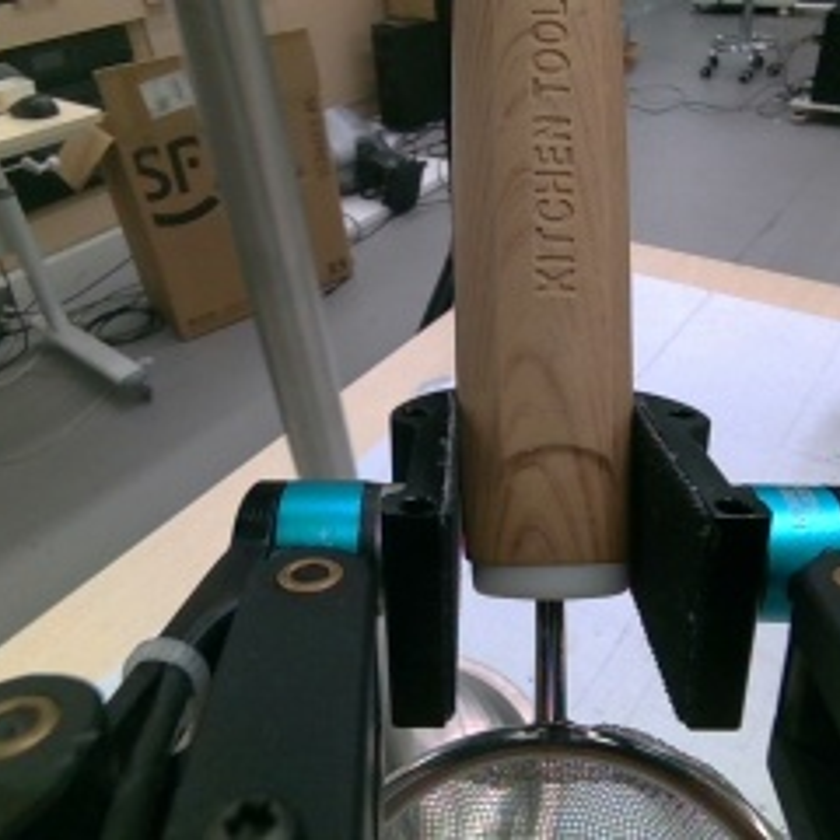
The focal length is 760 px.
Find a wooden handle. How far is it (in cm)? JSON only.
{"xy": [537, 47], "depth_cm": 9.3}
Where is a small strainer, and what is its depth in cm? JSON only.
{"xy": [547, 778], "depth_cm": 9.0}
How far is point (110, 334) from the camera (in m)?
2.028
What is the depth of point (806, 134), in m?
2.991
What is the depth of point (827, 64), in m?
2.970
